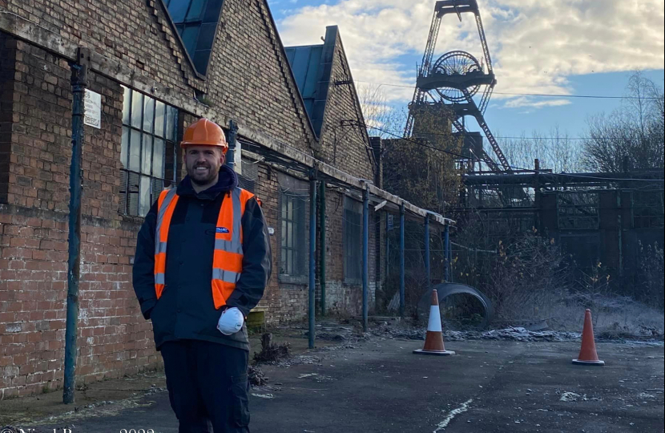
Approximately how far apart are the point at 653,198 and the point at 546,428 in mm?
17537

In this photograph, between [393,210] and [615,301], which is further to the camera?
[393,210]

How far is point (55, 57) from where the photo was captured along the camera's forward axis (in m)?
6.30

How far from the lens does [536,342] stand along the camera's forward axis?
12297mm

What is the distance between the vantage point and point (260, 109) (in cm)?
1227

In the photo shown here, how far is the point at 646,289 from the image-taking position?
10.7 meters

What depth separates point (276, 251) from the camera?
13.1 meters

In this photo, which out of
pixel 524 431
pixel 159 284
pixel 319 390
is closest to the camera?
pixel 159 284

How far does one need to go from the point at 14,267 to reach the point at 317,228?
10109 millimetres

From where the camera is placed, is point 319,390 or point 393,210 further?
point 393,210

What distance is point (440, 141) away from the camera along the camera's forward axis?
84.5ft

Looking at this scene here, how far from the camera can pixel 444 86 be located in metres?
36.1

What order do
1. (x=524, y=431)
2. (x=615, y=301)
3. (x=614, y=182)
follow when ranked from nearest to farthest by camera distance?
1. (x=524, y=431)
2. (x=615, y=301)
3. (x=614, y=182)

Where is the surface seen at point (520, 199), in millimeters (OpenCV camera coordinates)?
(6754, -619, 24859)

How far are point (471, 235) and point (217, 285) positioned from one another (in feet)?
61.8

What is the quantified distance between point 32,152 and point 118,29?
2.23m

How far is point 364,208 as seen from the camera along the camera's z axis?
41.4 feet

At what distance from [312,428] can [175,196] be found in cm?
241

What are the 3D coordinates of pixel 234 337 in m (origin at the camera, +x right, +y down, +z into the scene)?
(-0.46, 0.56, 3.22)

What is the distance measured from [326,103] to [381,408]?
11.3 m

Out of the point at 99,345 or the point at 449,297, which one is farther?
the point at 449,297

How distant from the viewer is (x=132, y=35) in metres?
7.93

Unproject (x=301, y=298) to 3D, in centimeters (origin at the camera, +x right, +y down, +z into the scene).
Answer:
(-64, 170, 1430)
